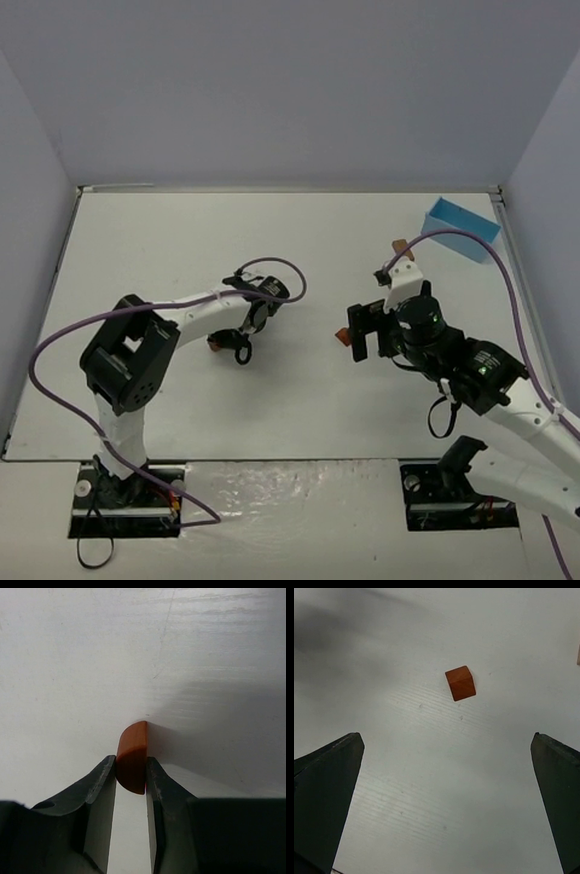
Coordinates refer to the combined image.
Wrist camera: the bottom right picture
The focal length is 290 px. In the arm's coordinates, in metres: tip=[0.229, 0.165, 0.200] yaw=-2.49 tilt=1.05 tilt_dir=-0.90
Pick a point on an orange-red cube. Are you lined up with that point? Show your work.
Orange-red cube: at (461, 682)
Going straight down, the gripper lands at: (453, 748)
Offset right in the image: about 0.011 m
Offset up in the image: about 0.079 m
Image right, in the arm's axes = (cos(yaw), sin(yaw)) = (cos(-2.49), sin(-2.49)) = (-0.795, -0.606)
Image up, in the arm's axes = (-sin(yaw), cos(yaw)) = (0.606, -0.795)
Move = offset right * image right + offset up * image up = 0.011 * (-0.795, -0.606) + 0.079 * (0.606, -0.795) = (0.039, -0.069) m
Goal = tip + move = (0.229, 0.165) + (0.039, -0.069) = (0.268, 0.096) m
Distance to move = sqrt(0.039^2 + (-0.069)^2) = 0.079 m
Lined up (within 0.02 m)? 0.079 >= 0.02, so no
